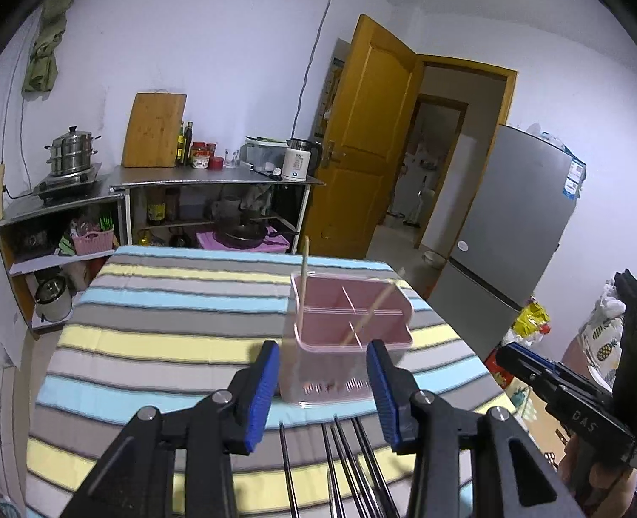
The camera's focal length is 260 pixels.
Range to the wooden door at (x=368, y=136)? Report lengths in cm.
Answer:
Looks like 170.5 centimetres.
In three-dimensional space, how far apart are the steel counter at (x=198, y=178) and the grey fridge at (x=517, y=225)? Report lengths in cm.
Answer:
Best guess: 148.8 centimetres.
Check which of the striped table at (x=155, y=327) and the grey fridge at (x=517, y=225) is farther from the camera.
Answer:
The grey fridge.
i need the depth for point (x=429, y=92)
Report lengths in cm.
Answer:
Close to 268.0 centimetres.
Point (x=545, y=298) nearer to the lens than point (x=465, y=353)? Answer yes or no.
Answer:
No.
